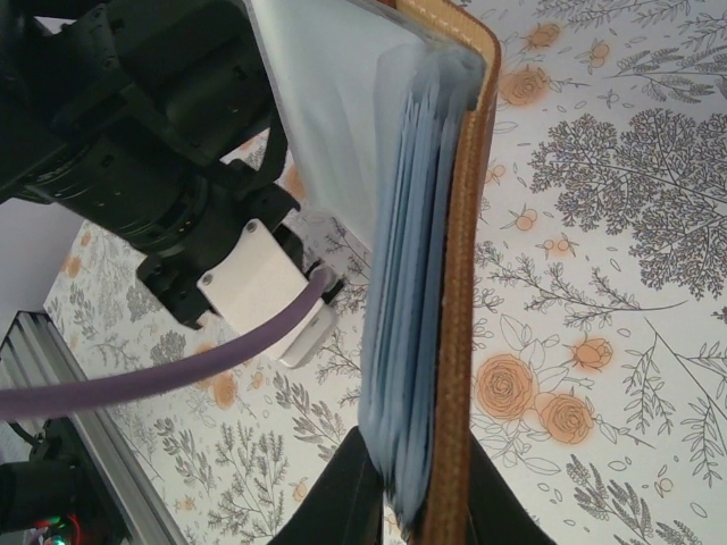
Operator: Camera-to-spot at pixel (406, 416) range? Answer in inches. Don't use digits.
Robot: three inches
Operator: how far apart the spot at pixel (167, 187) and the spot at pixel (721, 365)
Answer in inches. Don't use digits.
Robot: eleven inches
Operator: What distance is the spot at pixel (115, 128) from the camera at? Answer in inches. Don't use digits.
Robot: eight inches
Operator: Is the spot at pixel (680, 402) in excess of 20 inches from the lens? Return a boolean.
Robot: false
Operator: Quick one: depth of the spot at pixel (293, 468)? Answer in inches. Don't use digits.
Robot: fifteen inches
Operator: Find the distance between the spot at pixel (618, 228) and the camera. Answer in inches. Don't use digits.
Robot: eleven inches
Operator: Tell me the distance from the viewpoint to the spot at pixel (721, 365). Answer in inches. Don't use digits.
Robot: nine inches
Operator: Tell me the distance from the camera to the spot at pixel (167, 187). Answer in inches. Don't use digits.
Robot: ten inches
